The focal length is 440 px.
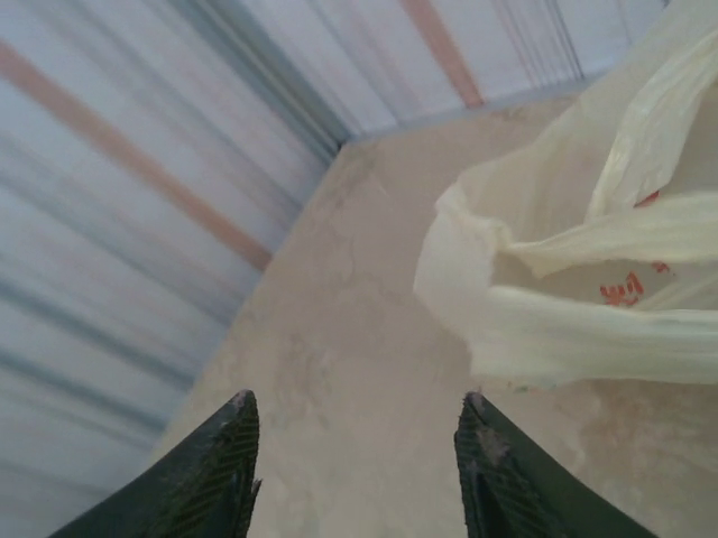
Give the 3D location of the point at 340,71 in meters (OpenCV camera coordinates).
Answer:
(-0.024, -0.296, 0.667)

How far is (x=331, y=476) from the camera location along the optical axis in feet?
1.218

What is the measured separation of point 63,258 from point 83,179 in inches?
4.17

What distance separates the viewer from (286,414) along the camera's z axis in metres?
0.453

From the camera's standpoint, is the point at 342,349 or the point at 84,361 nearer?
the point at 342,349

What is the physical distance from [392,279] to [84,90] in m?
0.473

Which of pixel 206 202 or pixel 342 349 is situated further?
pixel 206 202

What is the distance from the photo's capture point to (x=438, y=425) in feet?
1.102

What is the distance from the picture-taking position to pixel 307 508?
36.7 centimetres

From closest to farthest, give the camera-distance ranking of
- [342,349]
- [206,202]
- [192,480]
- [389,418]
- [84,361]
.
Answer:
[192,480] < [389,418] < [342,349] < [84,361] < [206,202]

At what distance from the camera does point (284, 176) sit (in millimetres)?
765

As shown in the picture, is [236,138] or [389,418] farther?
[236,138]

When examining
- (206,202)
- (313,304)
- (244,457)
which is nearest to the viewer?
(244,457)

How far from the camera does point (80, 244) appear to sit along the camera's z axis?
580 mm

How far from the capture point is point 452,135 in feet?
1.829

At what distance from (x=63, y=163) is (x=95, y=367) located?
0.274m

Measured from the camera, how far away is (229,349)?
60.2 centimetres

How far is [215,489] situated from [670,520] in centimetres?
25.3

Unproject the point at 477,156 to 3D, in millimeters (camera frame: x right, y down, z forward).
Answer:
(137, -124, 498)

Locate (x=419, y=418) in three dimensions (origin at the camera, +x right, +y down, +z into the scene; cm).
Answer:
(5.0, 12.1, 35.0)

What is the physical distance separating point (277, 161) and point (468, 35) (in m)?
0.371

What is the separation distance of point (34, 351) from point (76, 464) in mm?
167

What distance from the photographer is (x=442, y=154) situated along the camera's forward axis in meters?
0.547
